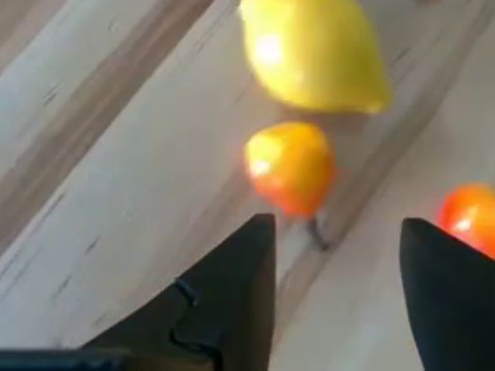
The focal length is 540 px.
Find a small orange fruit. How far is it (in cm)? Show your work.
Pixel: (291, 169)
Opposite edges: (251, 185), (330, 185)
Apparent span = 330 - 251 = 79 px
Actual span ≈ 2.8 cm
Depth = focal length · actual span / apparent span = 540 · 2.8 / 79 = 19.1 cm
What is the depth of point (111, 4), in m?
0.210
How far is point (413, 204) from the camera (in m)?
0.216
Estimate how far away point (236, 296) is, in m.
0.071
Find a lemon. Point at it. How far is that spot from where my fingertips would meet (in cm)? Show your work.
Where the fingertips would meet: at (336, 246), depth ≈ 11.0 cm
Lemon: at (315, 47), depth ≈ 18.4 cm
Forward = object depth - fingertip depth = 18.4 - 11.0 = 7.4 cm
Right of the fingertips ≈ 0.0 cm
Down from the fingertips ≈ -5.4 cm
Total distance = √(forward² + right² + down²) = √(7.4² + 0.0² + (-5.4)²) = 9.2 cm
